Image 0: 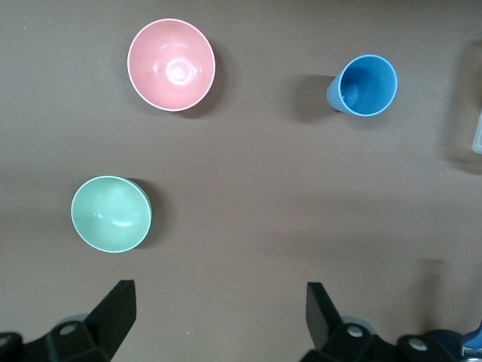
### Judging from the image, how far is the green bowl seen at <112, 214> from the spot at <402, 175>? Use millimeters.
537

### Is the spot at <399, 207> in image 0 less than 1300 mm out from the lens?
Yes

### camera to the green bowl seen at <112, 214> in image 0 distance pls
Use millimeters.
539

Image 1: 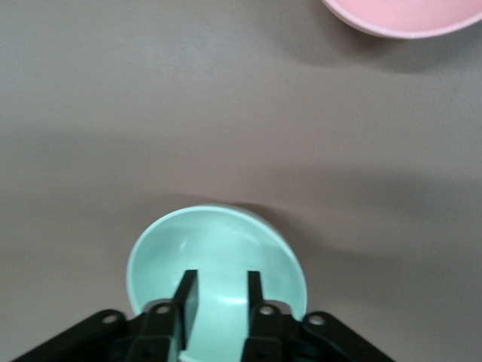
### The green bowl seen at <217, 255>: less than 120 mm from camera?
No

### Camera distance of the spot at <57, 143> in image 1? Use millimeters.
267

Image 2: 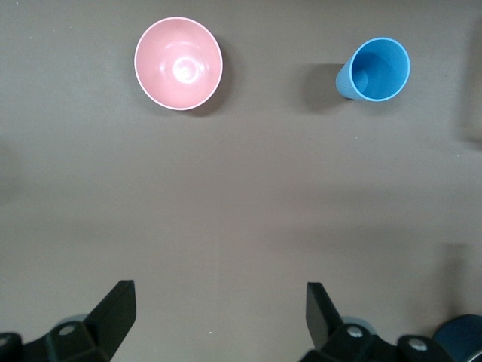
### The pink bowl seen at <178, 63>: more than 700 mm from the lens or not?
No

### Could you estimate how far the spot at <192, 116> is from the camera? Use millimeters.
508

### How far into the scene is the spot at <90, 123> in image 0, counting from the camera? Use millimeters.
514

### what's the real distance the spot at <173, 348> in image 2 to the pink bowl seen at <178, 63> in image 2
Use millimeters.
549

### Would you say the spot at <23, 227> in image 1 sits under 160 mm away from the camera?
No

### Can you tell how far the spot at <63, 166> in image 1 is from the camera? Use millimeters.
271

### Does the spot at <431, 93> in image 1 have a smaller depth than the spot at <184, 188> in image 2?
Yes

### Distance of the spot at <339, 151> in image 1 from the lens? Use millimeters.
225

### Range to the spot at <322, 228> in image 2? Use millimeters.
540

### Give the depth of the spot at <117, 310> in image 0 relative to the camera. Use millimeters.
128

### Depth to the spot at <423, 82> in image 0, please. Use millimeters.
496

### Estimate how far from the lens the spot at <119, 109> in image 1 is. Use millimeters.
249

